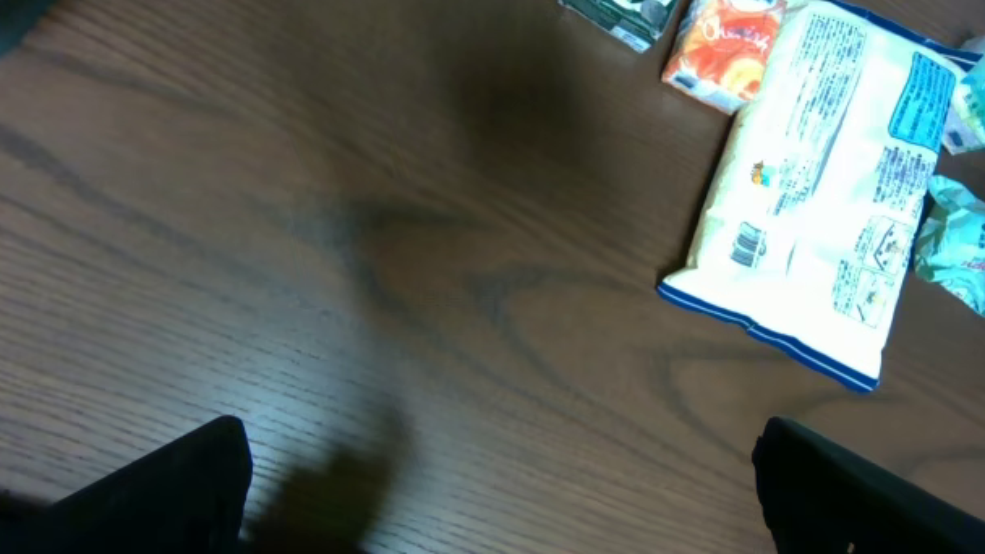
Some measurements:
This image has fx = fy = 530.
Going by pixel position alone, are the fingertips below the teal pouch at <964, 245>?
yes
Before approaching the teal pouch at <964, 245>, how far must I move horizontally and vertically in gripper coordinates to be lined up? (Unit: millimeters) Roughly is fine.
right 294mm, down 62mm
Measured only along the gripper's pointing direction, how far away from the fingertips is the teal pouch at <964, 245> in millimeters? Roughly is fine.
229mm
